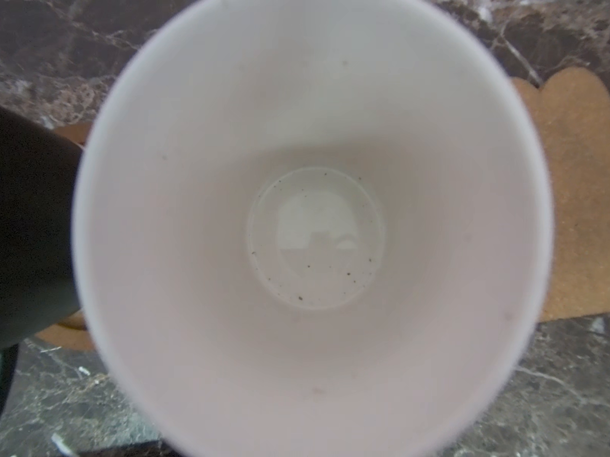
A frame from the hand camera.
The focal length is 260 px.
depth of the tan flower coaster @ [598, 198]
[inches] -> 5.1 inches
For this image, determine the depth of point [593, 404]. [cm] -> 13.6 centimetres
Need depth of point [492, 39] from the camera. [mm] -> 137 millimetres
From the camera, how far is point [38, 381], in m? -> 0.149 metres
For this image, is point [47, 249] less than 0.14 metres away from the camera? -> yes
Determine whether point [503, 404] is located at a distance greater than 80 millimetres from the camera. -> yes
